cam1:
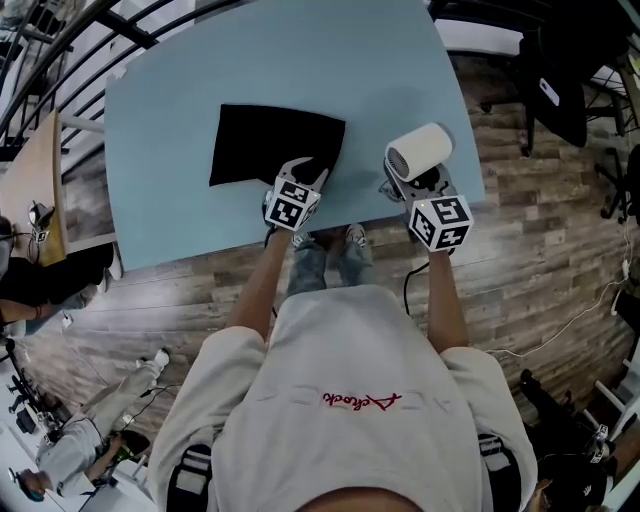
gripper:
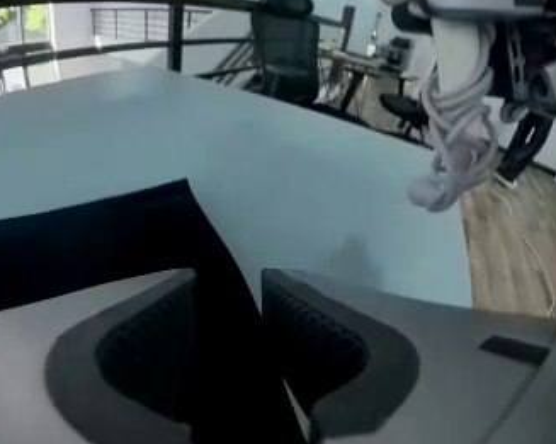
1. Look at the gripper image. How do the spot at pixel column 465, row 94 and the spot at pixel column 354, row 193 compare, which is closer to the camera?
The spot at pixel column 465, row 94
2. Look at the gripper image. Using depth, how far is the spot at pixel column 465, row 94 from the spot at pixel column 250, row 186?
~220 millimeters
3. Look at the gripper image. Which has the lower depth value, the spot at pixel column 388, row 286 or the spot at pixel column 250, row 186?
The spot at pixel column 388, row 286
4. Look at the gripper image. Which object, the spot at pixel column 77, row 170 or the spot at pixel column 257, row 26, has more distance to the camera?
The spot at pixel column 257, row 26
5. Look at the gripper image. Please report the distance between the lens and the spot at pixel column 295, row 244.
~241 millimeters
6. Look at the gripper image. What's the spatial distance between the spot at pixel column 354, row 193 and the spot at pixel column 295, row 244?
~121 millimeters
